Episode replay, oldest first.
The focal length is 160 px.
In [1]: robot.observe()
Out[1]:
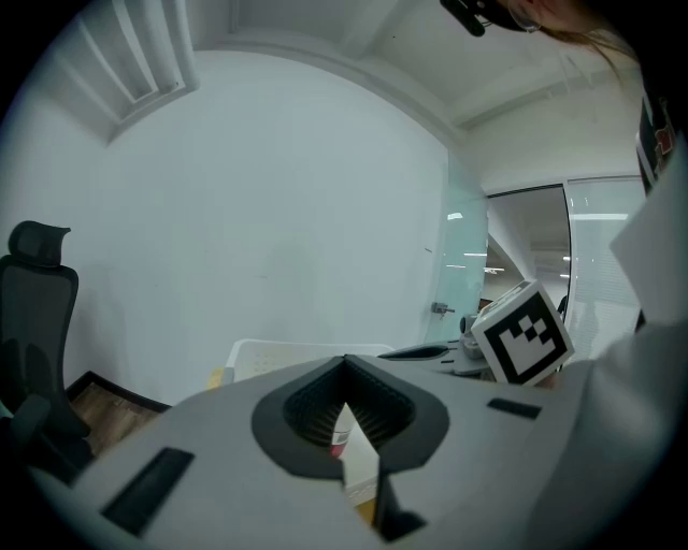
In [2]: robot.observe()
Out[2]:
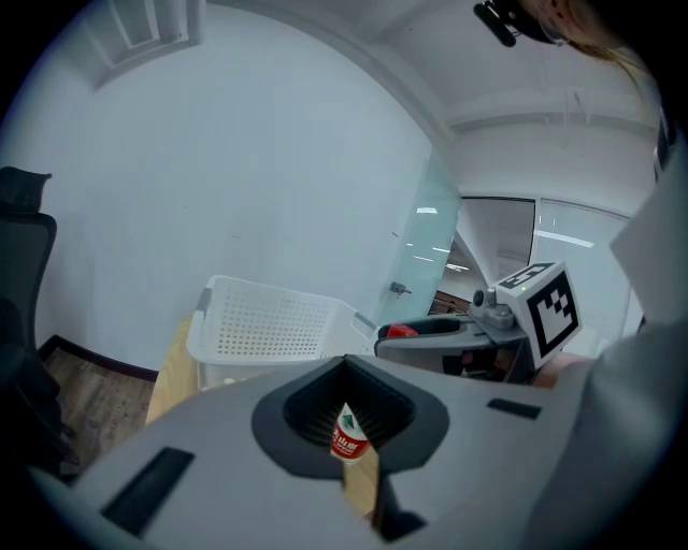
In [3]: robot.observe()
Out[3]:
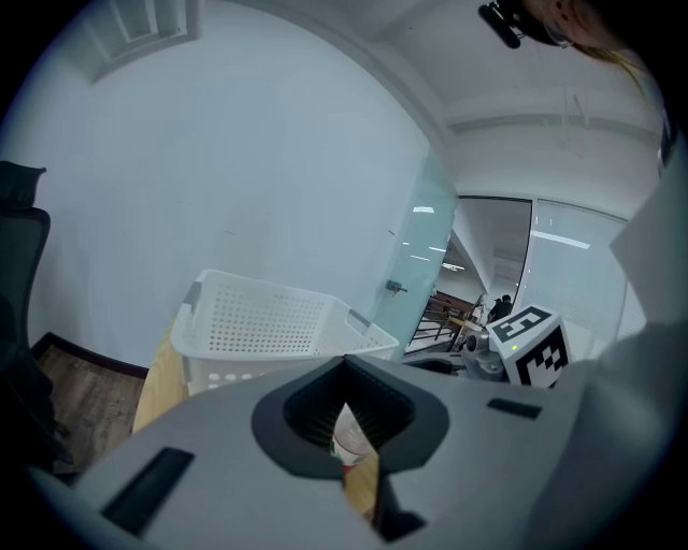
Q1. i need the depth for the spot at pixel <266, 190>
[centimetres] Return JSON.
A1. {"answer_cm": 70.9}

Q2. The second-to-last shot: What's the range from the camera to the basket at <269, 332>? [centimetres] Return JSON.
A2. {"answer_cm": 38.4}

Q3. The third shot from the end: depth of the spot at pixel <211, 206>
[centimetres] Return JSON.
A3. {"answer_cm": 57.9}

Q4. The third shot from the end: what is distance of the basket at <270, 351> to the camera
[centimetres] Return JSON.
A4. {"answer_cm": 27.2}

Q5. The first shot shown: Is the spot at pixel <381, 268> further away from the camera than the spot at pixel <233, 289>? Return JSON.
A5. {"answer": true}

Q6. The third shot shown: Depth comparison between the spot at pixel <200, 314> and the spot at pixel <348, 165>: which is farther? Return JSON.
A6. {"answer": "spot at pixel <348, 165>"}

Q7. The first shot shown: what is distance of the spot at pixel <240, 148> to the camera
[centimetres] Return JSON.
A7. {"answer_cm": 58.7}

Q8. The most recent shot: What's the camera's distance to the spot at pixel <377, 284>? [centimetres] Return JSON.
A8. {"answer_cm": 136.3}

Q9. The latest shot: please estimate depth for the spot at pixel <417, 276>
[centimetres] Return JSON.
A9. {"answer_cm": 160.6}

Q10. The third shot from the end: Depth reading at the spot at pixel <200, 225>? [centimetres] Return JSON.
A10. {"answer_cm": 56.9}

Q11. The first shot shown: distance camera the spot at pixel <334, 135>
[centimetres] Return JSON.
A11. {"answer_cm": 76.7}

